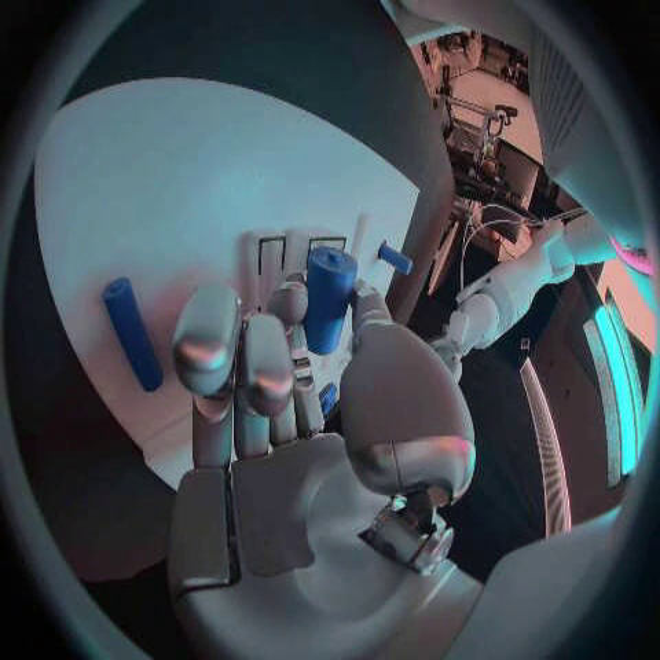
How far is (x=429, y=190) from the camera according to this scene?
291 millimetres

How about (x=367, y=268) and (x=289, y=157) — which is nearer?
(x=289, y=157)

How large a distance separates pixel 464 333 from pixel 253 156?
36.4 cm

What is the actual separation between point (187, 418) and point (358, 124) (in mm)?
239

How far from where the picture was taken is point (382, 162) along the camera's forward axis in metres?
0.16

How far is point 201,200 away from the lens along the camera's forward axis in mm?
71

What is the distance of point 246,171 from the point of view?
81 mm

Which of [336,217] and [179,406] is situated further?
[336,217]

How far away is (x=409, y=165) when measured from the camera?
0.644 feet

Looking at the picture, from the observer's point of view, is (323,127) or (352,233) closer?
(323,127)

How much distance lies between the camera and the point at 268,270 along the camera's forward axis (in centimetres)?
11.1

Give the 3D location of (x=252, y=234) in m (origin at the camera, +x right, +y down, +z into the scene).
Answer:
(-0.045, -0.047, 0.102)

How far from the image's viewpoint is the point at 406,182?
209 millimetres

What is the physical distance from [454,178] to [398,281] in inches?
14.87

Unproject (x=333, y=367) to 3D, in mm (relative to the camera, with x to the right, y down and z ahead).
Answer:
(12, 48, 293)

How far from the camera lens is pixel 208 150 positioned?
0.203 feet

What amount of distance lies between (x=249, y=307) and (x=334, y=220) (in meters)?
0.09

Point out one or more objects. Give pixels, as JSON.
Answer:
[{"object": "short blue cylindrical peg", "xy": [329, 300]}]
